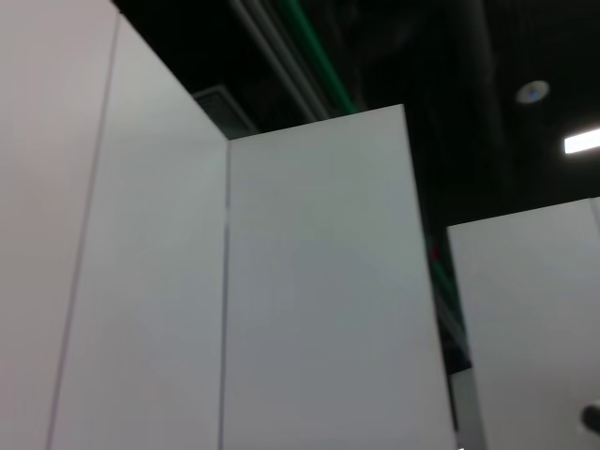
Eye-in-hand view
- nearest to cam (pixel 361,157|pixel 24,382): pixel 24,382
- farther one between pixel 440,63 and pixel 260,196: pixel 440,63
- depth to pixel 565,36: 128 inches
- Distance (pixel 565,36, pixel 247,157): 108 inches
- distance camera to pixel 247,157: 49 inches
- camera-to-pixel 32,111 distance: 28 inches
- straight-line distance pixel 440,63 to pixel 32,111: 118 inches
